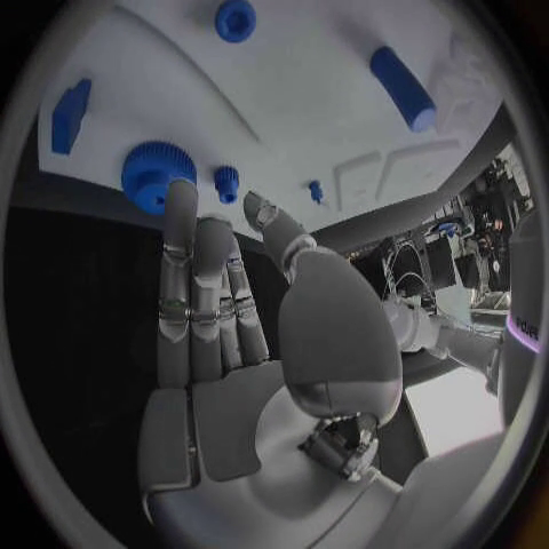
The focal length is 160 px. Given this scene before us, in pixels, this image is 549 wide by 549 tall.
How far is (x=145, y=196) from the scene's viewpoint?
0.289 feet

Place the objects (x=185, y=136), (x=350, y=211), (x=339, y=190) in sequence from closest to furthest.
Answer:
(x=185, y=136) < (x=339, y=190) < (x=350, y=211)

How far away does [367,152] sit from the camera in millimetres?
120

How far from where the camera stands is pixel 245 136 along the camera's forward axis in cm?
9.3

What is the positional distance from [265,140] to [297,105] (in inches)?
1.26

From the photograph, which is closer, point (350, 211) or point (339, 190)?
point (339, 190)

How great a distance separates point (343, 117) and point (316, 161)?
49 mm

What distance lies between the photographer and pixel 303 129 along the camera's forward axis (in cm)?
9.5

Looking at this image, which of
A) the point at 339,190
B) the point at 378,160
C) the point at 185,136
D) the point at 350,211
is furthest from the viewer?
the point at 350,211

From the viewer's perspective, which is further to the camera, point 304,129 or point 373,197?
point 373,197

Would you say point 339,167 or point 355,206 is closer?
point 339,167

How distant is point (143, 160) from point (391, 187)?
29.1 cm

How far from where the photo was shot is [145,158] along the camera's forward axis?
0.072m

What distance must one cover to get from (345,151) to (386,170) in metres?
0.075

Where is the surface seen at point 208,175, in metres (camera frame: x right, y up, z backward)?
(-0.054, 0.070, -0.119)

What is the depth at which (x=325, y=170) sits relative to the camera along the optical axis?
14.5 cm

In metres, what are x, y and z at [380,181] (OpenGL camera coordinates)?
(0.148, 0.100, -0.162)

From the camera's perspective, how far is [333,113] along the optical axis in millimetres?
82

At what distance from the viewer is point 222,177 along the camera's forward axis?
0.117 m

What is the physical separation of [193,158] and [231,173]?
3.3cm

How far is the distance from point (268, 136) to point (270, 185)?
60 millimetres

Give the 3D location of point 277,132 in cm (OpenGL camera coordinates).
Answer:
(0.5, 8.2, -9.4)

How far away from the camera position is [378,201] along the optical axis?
0.221m
